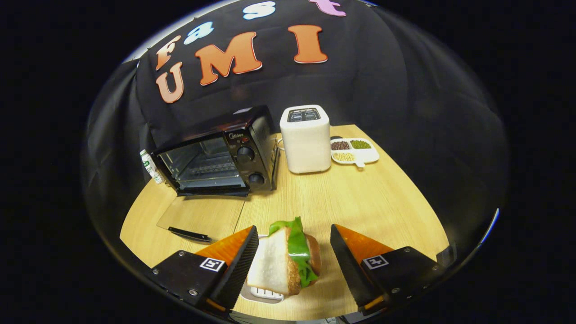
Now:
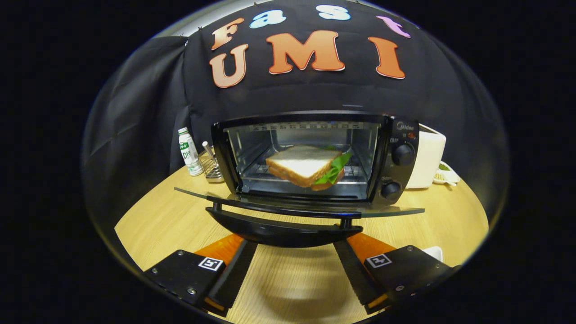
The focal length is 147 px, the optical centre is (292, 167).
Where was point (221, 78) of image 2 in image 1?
[167, 95]
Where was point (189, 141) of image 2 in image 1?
[149, 159]
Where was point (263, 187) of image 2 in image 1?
[195, 184]
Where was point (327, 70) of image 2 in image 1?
[246, 71]
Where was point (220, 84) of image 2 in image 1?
[167, 100]
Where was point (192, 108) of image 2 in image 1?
[150, 124]
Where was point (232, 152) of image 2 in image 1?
[167, 167]
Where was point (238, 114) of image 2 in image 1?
[186, 123]
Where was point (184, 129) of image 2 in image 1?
[143, 151]
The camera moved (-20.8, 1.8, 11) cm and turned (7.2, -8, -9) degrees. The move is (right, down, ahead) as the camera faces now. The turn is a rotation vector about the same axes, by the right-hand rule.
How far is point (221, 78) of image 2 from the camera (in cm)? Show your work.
Same point in image 1: (167, 95)
Lens distortion: too large to triangulate
Depth ≈ 60.2 cm
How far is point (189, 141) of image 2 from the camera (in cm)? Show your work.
Same point in image 1: (149, 159)
Lens distortion: too large to triangulate
Depth ≈ 38.5 cm
